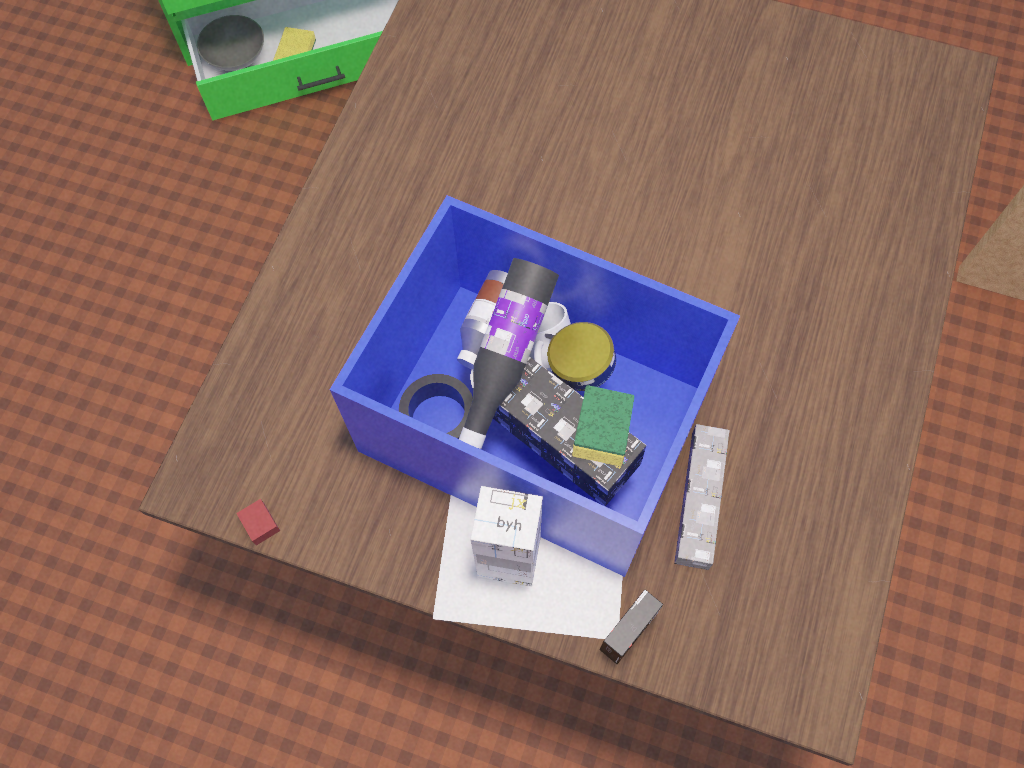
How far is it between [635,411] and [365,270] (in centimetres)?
45.3

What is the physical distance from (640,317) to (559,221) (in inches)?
11.27

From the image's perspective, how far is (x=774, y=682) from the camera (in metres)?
1.258

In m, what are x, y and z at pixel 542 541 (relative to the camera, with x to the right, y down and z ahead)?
(0.040, 0.209, 1.331)

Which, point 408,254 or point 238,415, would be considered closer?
point 238,415

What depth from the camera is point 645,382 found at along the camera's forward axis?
141.7cm

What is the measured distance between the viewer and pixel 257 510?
1.329m

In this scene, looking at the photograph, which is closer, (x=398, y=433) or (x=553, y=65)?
(x=398, y=433)

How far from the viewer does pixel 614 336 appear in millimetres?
1391

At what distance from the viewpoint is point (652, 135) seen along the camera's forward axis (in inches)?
62.47

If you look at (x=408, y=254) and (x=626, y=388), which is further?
(x=408, y=254)

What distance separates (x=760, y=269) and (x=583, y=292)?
0.326 m

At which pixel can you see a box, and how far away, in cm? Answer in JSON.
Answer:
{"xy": [702, 497], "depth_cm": 131.5}

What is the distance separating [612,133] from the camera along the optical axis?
1.589 m

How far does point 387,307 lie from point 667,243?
0.494m

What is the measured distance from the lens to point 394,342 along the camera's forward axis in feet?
4.265

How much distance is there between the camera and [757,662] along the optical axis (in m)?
1.267

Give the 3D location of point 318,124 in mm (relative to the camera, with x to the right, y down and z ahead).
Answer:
(-451, -605, 2339)
